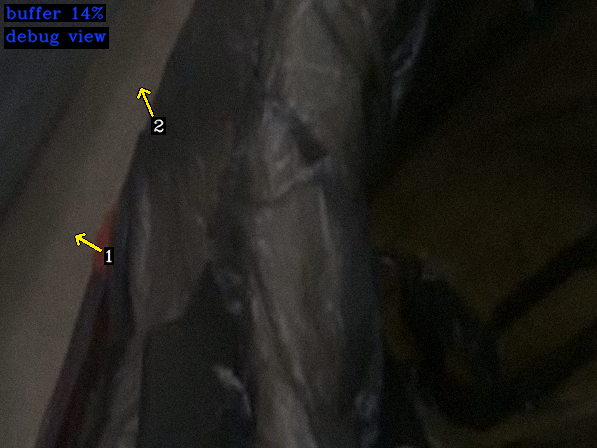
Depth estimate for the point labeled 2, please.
87.5 centimeters
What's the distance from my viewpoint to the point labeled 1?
71.3 centimeters
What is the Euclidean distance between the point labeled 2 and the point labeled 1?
21.3 centimeters
